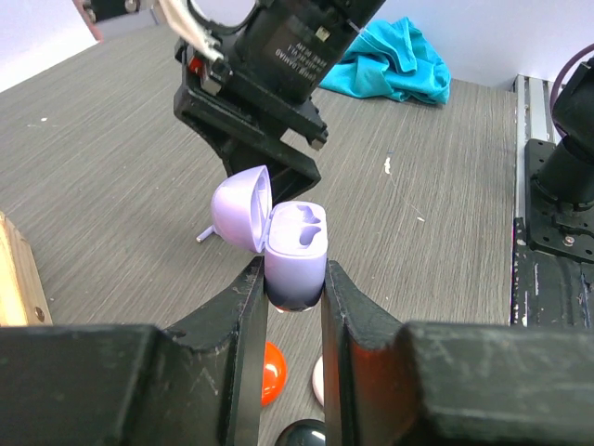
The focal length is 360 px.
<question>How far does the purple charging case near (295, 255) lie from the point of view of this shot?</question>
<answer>4.3 inches</answer>
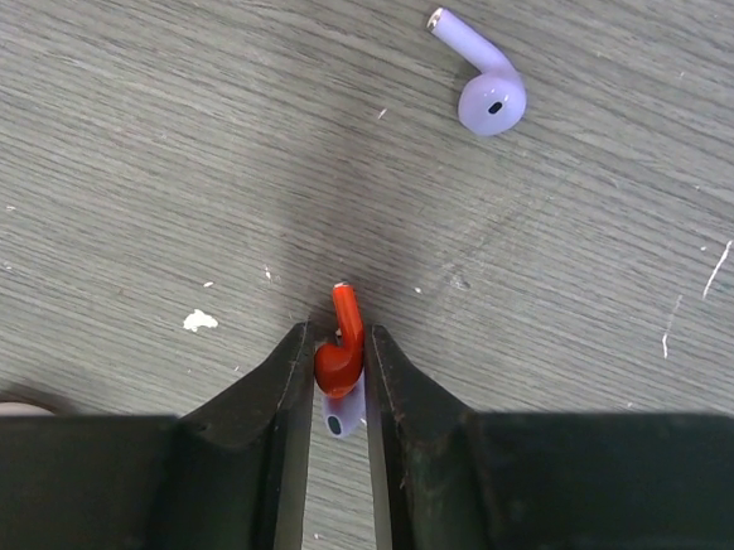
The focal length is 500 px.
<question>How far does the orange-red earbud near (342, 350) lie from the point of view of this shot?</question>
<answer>5.6 inches</answer>
